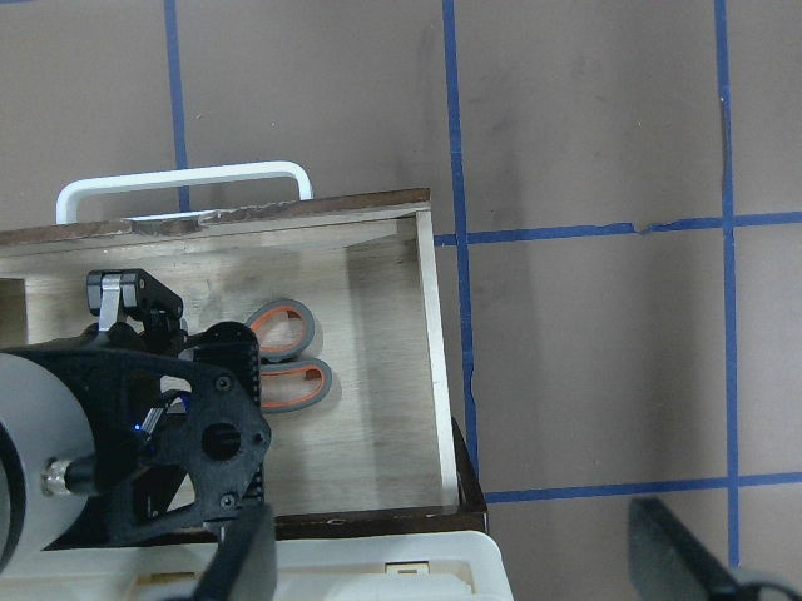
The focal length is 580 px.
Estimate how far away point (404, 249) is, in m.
0.414
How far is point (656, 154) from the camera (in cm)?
52.0
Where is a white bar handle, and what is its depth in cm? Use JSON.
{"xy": [82, 188], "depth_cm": 38.6}
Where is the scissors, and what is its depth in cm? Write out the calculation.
Location: (282, 326)
Endpoints: (280, 299), (299, 409)
Apparent span = √((299 − 280)² + (409 − 299)²) = 112 px
True span ≈ 7.9 cm
Distance from the camera = focal length × true span / apparent span = 580 × 7.9 / 112 = 40.9 cm
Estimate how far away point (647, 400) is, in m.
0.535
